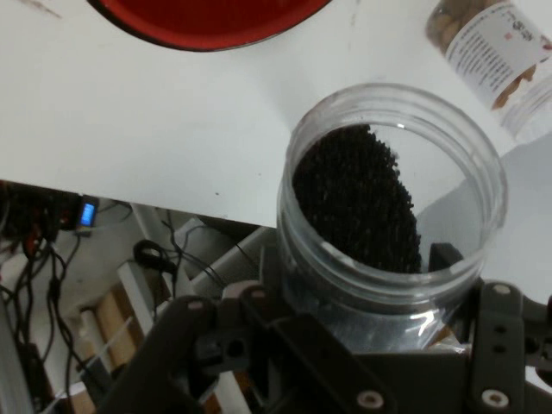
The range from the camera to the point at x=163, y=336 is 12.1 centimeters.
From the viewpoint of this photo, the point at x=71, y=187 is 37.9 centimeters away.
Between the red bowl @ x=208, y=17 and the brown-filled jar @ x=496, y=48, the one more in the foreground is the red bowl.
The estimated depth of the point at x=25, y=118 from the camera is 30.8 centimeters.
